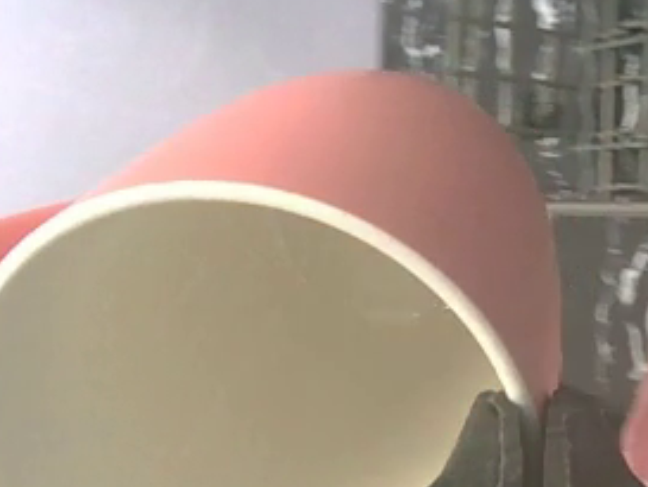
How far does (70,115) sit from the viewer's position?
0.864m

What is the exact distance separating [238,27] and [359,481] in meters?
0.760

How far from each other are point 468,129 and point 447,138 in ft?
0.034

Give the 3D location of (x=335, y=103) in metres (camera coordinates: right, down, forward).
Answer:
(0.002, -0.020, 0.154)

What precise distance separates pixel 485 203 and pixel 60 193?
2.481 feet

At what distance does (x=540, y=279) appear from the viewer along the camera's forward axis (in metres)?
0.149

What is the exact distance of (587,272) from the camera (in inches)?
23.64

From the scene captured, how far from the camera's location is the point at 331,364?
193 millimetres

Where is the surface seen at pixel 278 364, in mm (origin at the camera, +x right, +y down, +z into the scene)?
(-7, 22, 190)

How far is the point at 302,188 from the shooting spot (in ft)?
0.411

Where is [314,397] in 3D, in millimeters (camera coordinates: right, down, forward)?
(-1, 28, 190)

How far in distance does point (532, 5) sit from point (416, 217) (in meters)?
0.565

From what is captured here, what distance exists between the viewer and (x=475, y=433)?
0.120 metres

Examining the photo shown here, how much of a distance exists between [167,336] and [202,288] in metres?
0.010

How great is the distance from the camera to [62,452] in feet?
0.532

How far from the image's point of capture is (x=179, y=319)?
179mm

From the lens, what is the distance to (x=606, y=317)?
0.580 metres

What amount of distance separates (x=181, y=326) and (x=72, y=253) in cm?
3.4
